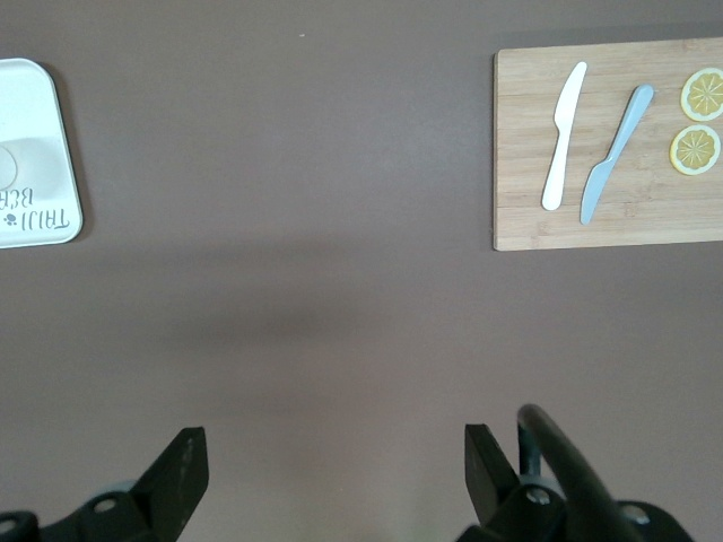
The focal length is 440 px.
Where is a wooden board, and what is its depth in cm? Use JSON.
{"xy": [651, 203], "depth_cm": 53.6}
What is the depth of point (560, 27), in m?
0.512
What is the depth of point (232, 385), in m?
0.600
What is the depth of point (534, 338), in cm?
58.5
